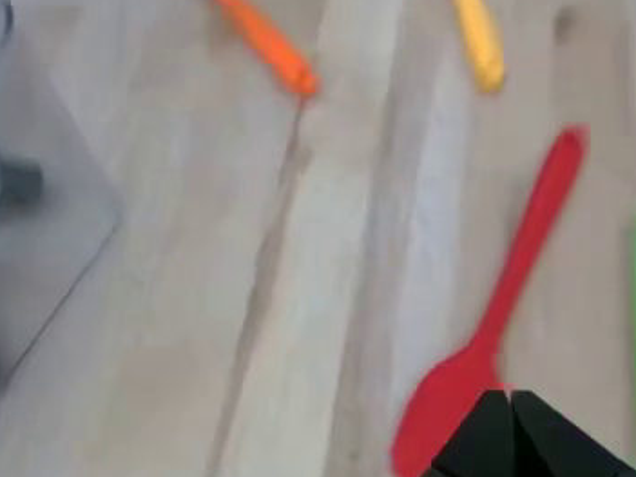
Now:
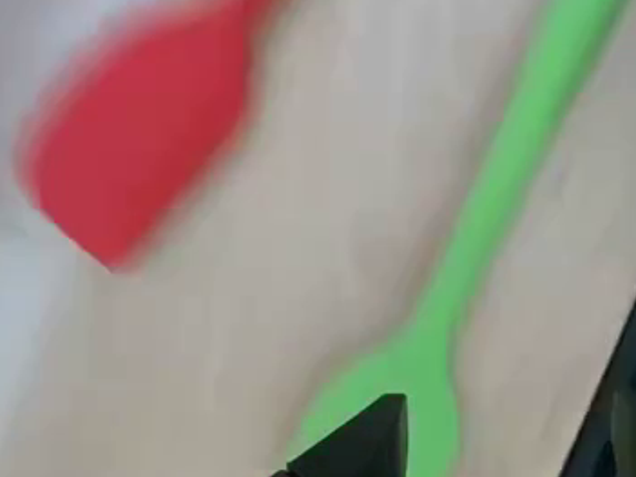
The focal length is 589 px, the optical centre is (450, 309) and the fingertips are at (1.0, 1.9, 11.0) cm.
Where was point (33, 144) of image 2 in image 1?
[393, 454]
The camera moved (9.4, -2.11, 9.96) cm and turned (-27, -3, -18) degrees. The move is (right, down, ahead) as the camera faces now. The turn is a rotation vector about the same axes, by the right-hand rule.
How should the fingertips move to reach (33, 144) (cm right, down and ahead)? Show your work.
Same point in image 1: (393, 454)
Lens distortion: small
With the camera's turn undone = (393, 454) rotated by (27, 3, 18) degrees = (426, 156)
Shift in x = 426 - 33 = 393 px
Pixels from centre = 426 - 450 = -24 px
Depth = (focal length * move right - pixels from centre * move ahead) / shift = (589 * 9.4 - (-24) * 9.96) / 393 = (5536.6 - (-239.04)) / 393 = 5775.64 / 393 = 14.7 cm
Right of the camera = (x - centre x) * depth / focal length = (33 - 450) * 14.7 / 589 = -10.4 cm
Down from the camera = (y - centre y) * depth / focal length = (144 - 309) * 14.7 / 589 = -4.1 cm
From the fingertips = (right, down, depth) - fingertips = (-10.4, -4.1, 14.7) - (1.0, 1.9, 11.0) = (-11.4, -6.0, 3.7) cm
Between the fingers? no
